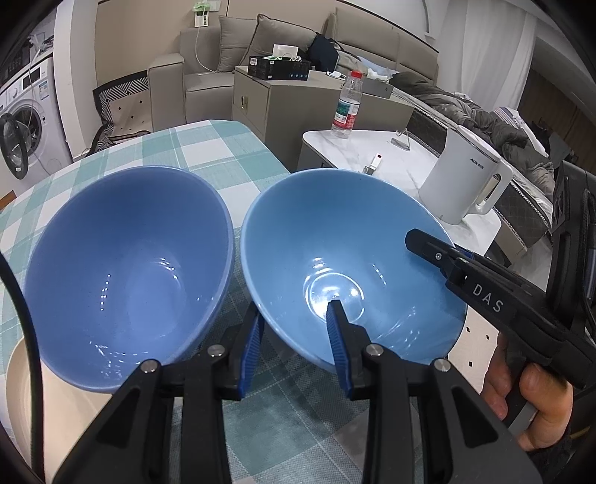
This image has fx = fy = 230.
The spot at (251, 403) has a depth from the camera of 14.4 centimeters.
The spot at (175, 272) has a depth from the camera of 17.6 centimeters.
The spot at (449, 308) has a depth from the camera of 13.7 centimeters.
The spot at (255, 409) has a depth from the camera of 14.1 centimeters.
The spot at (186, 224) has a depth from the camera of 16.4 centimeters.
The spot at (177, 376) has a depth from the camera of 6.5 centimeters.
